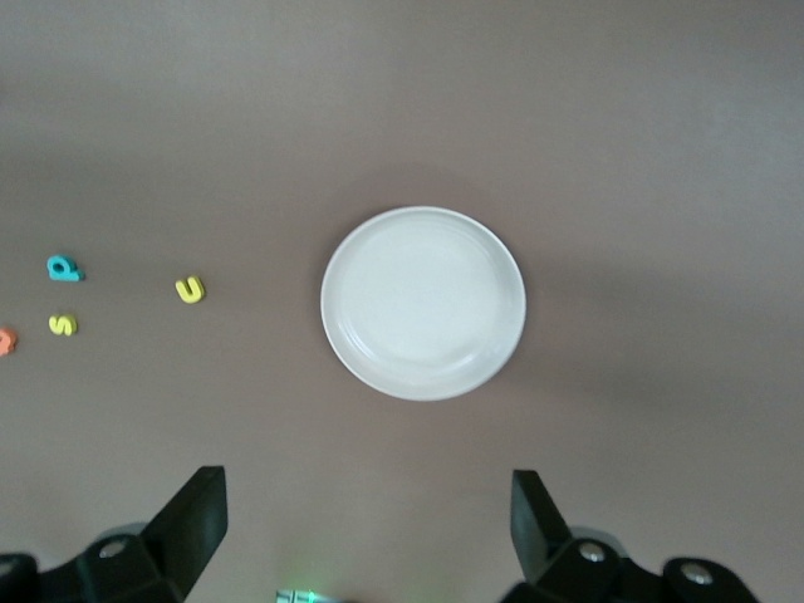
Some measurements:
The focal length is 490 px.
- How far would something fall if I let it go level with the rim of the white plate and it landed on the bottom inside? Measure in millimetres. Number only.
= 18
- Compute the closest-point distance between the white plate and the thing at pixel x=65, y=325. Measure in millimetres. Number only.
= 277
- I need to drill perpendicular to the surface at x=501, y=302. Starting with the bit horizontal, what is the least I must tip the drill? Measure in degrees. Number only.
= 67
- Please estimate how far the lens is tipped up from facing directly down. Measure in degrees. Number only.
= 19
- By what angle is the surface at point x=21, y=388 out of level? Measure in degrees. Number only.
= 0
